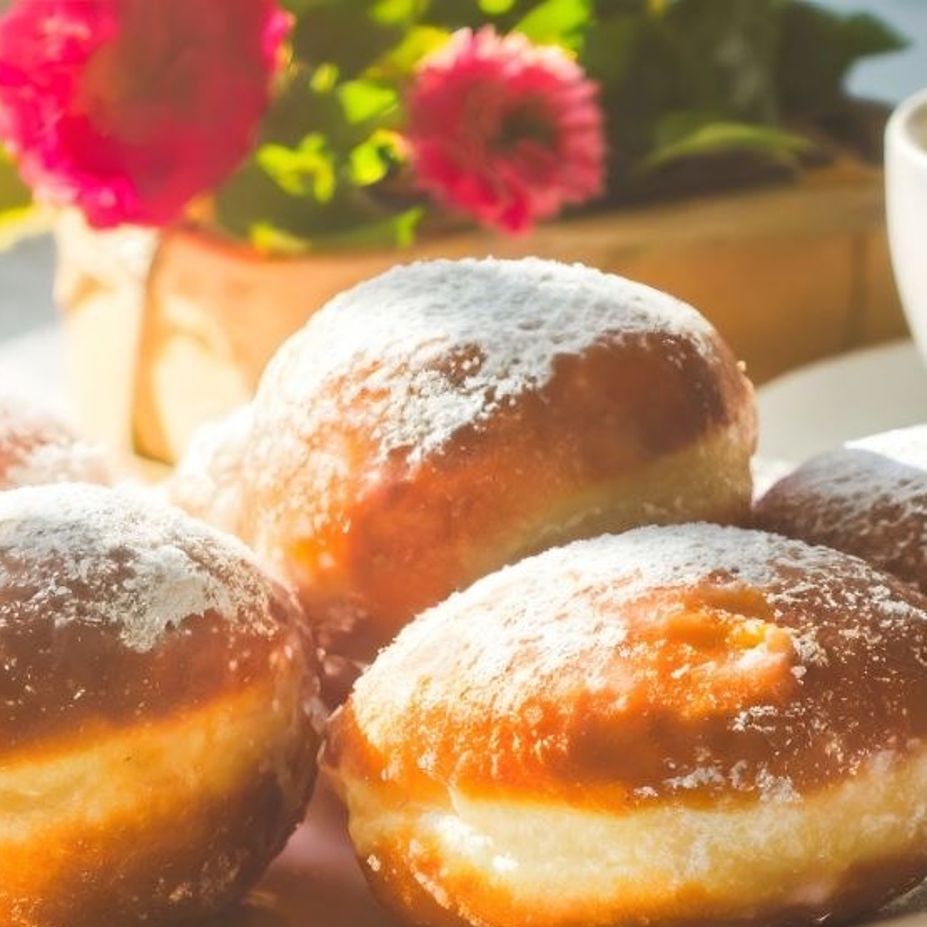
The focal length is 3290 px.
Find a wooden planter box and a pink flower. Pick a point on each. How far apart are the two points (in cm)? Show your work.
Wooden planter box: pixel (241, 299), depth ≈ 57.1 cm
Pink flower: pixel (505, 129), depth ≈ 58.3 cm
Offset in the image plane ≈ 5.5 cm
Depth offset = 58.3 − 57.1 = 1.2 cm
Straight-line distance = √(offset in the image plane² + depth offset²) = √(5.5² + 1.2²) = 5.6 cm
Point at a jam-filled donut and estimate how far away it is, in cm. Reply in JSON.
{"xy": [658, 749], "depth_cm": 35.1}
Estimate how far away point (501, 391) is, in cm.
39.9
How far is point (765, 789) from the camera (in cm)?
35.0
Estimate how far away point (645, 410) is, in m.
0.402
